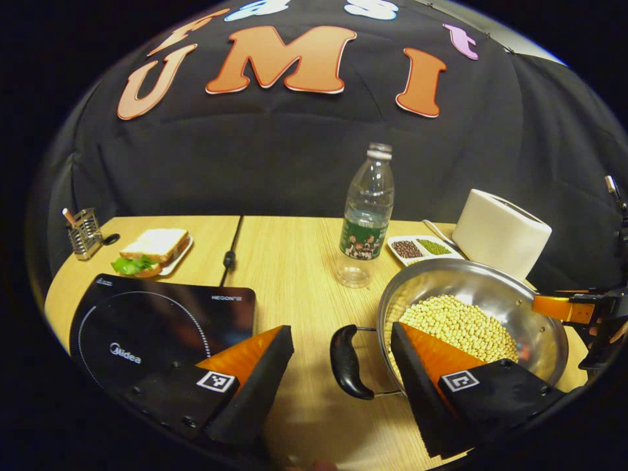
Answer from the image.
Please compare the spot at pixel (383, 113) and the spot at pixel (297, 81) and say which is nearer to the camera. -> the spot at pixel (297, 81)
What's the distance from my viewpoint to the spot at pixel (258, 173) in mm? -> 496 millimetres
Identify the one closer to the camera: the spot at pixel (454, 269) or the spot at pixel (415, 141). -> the spot at pixel (454, 269)
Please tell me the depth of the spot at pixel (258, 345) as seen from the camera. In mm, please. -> 107 millimetres
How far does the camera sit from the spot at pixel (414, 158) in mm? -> 526 millimetres
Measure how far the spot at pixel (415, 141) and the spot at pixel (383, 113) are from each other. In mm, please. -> 137 millimetres
